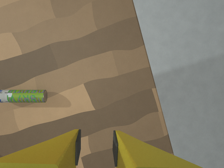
Question: What's the z-distance of the battery seen at (22,96) from the camera? Measure in inches. Number only.
Answer: 8.4

Question: Let me know the depth of the spot at (169,65). Measure in inches. Number only.
Answer: 44.2

Question: From the camera, how far is the spot at (207,116)? Measure in inches. Number only.
Answer: 47.2

